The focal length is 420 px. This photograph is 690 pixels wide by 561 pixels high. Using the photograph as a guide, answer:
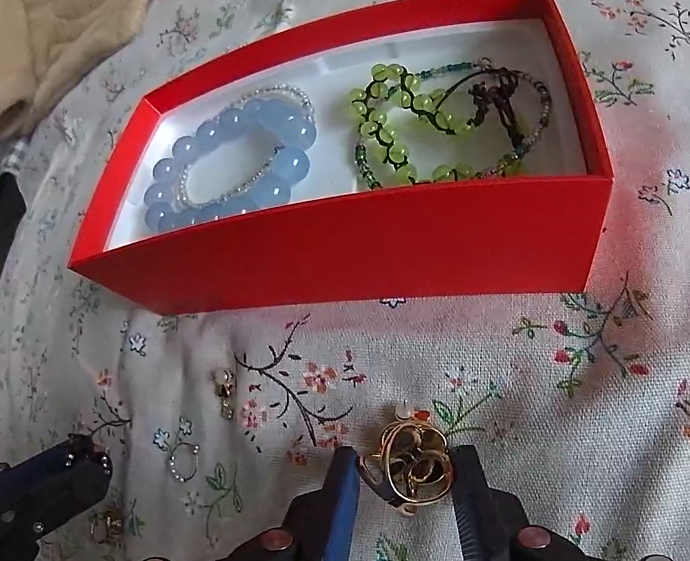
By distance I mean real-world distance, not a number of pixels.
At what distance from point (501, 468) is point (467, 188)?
76 mm

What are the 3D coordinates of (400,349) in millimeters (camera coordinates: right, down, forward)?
(17, 21, 129)

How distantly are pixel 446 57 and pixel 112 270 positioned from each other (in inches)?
5.49

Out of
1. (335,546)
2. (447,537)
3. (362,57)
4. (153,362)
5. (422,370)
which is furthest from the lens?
(153,362)

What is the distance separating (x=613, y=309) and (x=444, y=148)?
68mm

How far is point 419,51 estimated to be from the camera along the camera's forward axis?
0.135m

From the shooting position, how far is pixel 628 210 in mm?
116

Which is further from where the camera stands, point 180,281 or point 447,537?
point 180,281

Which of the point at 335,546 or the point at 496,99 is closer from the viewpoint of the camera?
the point at 335,546

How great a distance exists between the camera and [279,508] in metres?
0.125

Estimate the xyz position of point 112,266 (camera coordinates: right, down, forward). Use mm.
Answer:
(-85, -8, 138)

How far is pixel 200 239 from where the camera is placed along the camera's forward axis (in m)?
0.115

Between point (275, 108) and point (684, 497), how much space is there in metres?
0.181

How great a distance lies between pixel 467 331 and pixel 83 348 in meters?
0.201

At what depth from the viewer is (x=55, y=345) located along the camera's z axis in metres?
0.221

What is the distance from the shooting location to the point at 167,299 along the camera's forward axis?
0.163 m

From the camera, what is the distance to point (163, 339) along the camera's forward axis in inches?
6.94

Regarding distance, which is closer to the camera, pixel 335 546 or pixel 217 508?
pixel 335 546

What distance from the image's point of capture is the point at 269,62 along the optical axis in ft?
0.518

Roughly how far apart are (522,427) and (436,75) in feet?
0.377

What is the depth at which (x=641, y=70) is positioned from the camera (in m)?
0.134

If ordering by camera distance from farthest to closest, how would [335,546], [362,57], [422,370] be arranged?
[362,57]
[422,370]
[335,546]

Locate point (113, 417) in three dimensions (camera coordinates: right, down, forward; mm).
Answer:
(-113, 59, 172)
